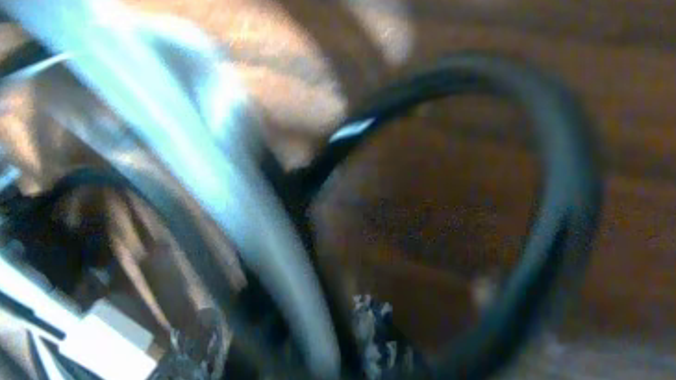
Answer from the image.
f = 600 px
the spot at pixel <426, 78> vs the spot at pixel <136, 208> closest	the spot at pixel <426, 78>
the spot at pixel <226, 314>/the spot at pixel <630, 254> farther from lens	the spot at pixel <226, 314>
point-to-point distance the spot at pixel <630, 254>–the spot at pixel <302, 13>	5 cm
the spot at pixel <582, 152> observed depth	7 cm
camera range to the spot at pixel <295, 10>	8 cm
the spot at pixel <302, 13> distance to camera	8 cm
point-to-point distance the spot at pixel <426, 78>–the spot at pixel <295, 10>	2 cm
